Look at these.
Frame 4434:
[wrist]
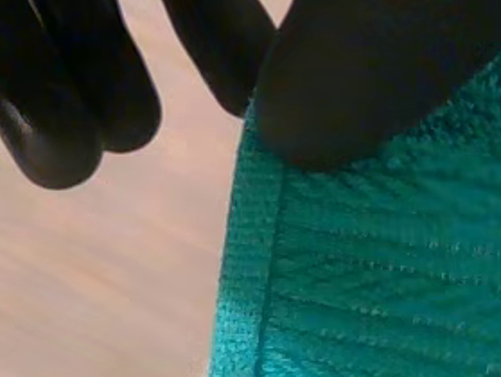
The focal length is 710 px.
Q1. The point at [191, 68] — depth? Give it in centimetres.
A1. 61.7 centimeters

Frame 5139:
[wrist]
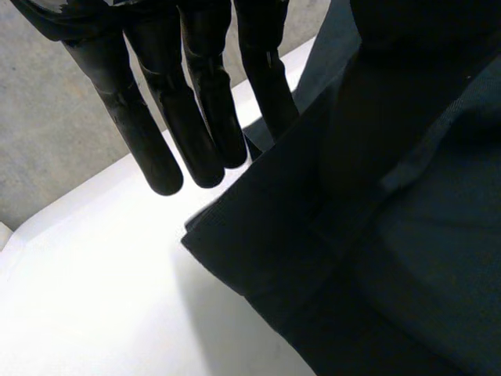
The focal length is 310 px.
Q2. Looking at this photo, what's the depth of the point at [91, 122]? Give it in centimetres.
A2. 58.7 centimeters

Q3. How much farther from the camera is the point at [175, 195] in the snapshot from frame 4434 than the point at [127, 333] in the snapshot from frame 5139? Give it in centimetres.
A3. 42.2 centimeters

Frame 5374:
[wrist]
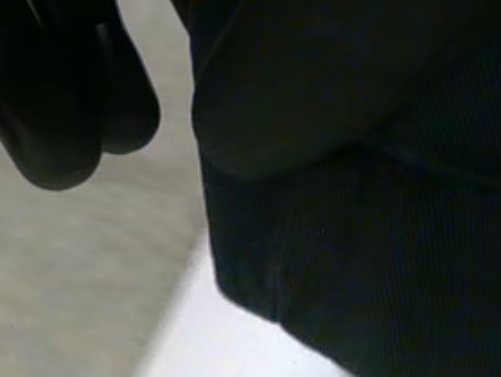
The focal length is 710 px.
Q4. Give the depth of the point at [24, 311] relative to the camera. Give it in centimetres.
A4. 55.1 centimeters

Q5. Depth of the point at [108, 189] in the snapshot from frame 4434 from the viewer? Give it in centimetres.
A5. 60.2 centimeters

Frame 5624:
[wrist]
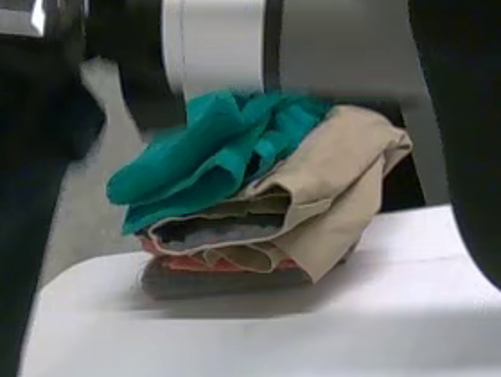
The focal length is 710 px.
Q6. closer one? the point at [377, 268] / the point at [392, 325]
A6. The point at [392, 325]

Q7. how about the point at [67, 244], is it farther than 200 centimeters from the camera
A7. No

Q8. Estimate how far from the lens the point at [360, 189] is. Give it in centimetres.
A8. 65.4 centimeters

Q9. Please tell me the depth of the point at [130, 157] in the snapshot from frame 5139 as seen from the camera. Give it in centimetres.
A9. 58.9 centimeters

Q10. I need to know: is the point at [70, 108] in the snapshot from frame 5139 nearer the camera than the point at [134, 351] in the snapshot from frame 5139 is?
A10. No

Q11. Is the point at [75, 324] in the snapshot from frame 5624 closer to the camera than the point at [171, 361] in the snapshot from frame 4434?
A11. No

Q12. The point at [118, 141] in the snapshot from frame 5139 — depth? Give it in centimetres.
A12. 61.6 centimeters

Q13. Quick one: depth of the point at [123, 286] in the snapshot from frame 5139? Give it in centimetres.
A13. 24.7 centimeters

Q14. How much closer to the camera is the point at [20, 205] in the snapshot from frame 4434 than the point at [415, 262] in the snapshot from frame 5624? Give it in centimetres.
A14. 10.1 centimeters

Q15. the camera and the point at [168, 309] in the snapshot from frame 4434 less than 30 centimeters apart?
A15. No

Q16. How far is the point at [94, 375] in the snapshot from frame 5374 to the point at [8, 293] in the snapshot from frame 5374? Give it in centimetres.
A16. 10.0 centimeters

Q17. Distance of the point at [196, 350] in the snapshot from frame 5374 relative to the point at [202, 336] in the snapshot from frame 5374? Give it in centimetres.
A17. 1.1 centimeters

